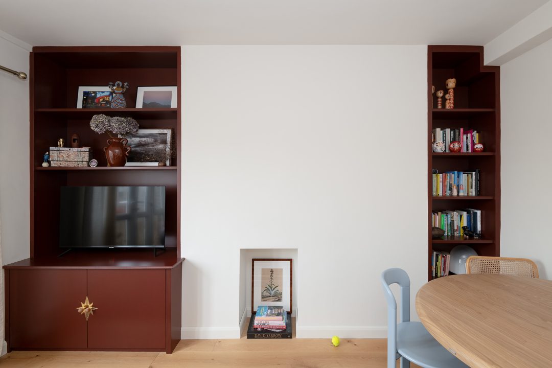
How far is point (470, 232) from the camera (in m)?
2.72
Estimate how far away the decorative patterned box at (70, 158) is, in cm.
264.6
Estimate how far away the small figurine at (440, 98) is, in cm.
272.3
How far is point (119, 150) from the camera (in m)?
2.64
